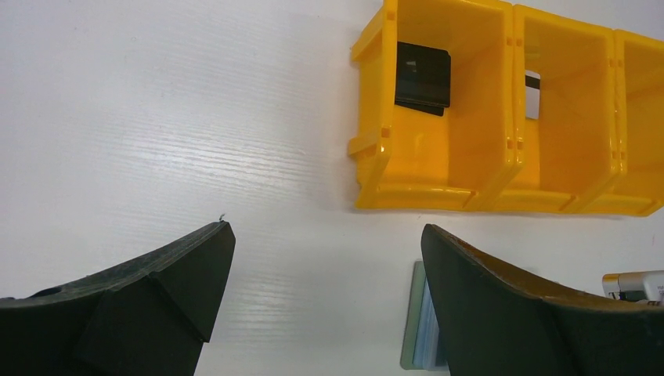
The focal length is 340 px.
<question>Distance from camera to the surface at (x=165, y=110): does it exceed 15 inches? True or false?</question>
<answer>false</answer>
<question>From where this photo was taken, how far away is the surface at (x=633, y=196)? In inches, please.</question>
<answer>15.4 inches</answer>
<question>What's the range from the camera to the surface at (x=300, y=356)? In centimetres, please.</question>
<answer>29.6 centimetres</answer>
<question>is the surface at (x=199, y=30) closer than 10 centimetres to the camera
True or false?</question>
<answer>false</answer>
